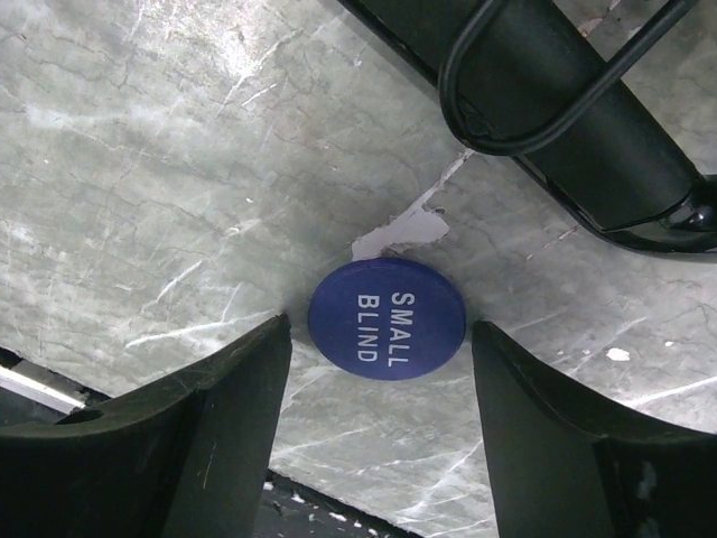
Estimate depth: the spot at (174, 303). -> 15.5cm
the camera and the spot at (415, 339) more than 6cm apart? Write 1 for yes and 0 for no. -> 1
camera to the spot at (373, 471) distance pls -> 20.0cm
